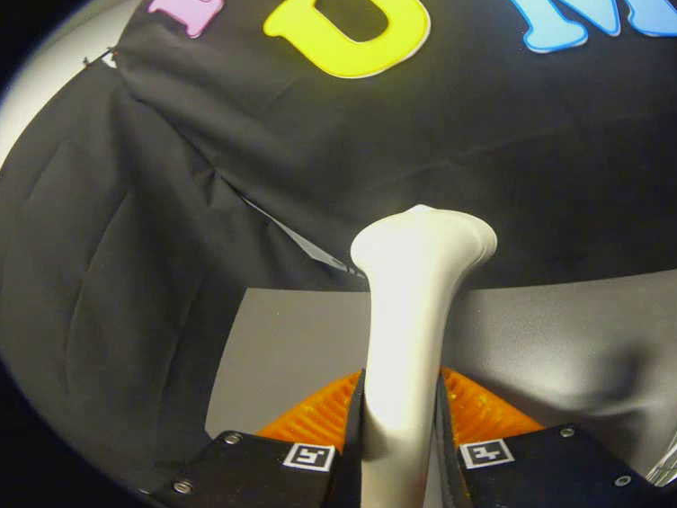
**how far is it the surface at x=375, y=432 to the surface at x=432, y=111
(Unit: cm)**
Approx. 58.0 cm.

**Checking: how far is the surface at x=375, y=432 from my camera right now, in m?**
Approx. 0.103 m.

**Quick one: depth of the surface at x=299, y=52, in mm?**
Approx. 469 mm.

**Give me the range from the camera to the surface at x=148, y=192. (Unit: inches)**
Approx. 27.9 in.

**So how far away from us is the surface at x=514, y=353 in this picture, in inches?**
Approx. 5.5 in.

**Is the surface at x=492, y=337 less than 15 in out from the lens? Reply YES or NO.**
YES.

